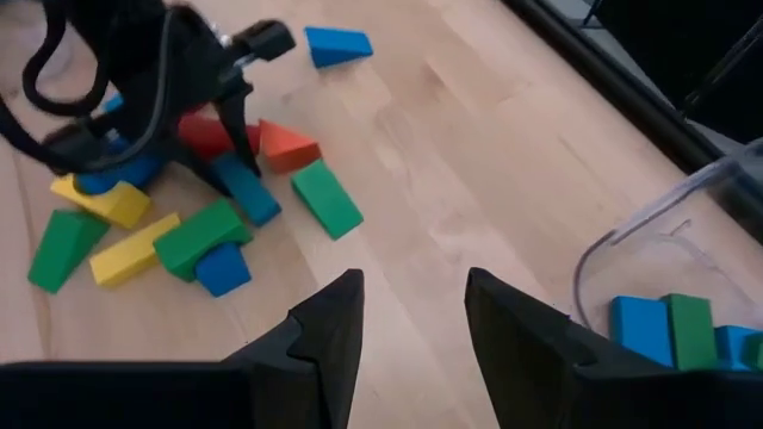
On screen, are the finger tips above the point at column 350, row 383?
yep
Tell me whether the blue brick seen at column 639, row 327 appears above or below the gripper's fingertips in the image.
below
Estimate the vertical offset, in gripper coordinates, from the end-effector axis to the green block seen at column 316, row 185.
down by 2.8 cm
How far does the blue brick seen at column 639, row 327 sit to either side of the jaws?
right by 15.2 cm
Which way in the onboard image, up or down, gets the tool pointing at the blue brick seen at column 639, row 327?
down
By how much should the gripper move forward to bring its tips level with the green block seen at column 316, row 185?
roughly 19.5 cm
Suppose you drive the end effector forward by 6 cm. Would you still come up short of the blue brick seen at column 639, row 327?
yep
